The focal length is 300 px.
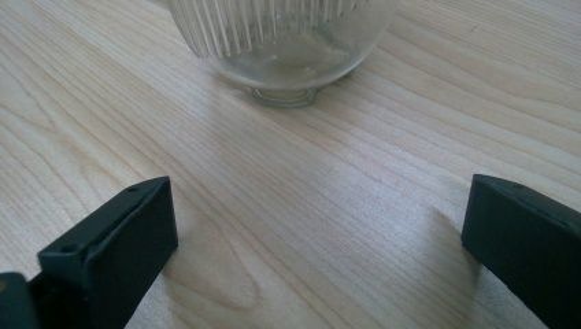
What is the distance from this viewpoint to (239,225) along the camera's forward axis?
0.098 m

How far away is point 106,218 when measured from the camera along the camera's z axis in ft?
0.199

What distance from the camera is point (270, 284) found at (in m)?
0.089

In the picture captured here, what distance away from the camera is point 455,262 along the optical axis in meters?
0.092

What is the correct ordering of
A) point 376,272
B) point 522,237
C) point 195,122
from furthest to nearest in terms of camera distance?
point 195,122
point 376,272
point 522,237

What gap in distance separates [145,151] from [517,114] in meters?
0.145

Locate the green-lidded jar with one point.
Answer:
[281,41]

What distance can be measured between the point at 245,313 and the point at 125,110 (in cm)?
9.1

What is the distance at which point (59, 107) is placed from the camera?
0.120 metres

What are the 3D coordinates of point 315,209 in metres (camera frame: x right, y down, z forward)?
(0.009, 0.015, 0.100)

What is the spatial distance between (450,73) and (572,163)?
0.055 m

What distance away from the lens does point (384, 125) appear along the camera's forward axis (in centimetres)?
11.5

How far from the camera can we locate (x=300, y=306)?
8.7cm

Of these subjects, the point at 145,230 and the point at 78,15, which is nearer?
the point at 145,230

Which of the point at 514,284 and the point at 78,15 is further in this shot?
the point at 78,15

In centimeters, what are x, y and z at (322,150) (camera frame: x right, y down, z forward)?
(1.2, -0.5, 11.1)

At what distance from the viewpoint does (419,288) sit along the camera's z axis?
8.9 centimetres

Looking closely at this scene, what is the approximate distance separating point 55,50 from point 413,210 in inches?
6.57
